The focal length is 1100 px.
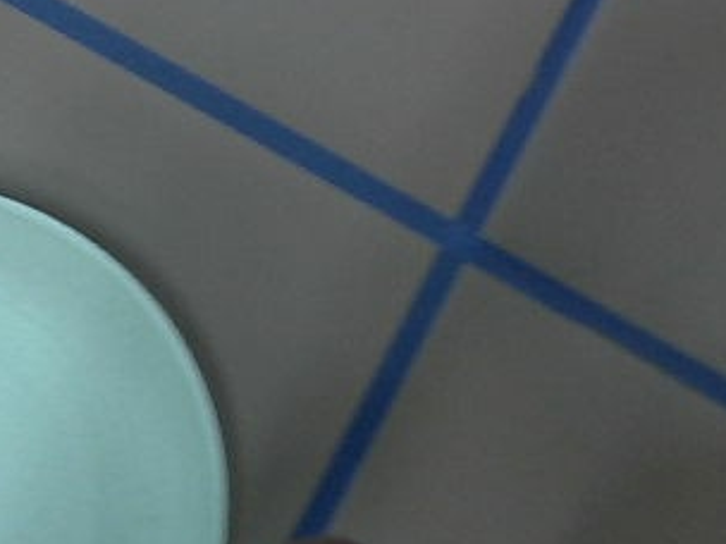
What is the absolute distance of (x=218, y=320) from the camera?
35.8 centimetres

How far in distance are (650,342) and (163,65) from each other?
0.628 ft

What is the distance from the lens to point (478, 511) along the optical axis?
14.87 inches

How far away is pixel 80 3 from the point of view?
0.352 m

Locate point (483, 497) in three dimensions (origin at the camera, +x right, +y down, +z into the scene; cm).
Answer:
(4.0, 7.6, 37.8)

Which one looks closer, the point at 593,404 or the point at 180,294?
the point at 180,294

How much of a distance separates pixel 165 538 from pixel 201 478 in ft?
0.077

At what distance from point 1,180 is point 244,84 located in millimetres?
85

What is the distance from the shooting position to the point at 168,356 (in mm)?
333

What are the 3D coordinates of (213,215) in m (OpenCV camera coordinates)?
(-0.049, -0.018, 0.360)

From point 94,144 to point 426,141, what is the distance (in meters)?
0.111

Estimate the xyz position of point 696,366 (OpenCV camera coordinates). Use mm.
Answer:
(115, 33, 400)

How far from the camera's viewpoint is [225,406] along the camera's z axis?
35.8cm

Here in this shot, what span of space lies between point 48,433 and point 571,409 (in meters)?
0.176

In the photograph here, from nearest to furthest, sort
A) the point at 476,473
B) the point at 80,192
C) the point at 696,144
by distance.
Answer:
the point at 80,192 → the point at 476,473 → the point at 696,144

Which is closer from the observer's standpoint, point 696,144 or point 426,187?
point 426,187

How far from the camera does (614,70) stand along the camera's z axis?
397 mm

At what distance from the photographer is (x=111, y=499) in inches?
13.47

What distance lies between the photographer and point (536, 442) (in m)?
0.384

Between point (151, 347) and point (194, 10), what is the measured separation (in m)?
0.113

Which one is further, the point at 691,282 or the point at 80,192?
the point at 691,282

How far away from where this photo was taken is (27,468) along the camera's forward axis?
33.7 cm

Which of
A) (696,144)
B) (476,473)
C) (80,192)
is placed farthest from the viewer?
(696,144)
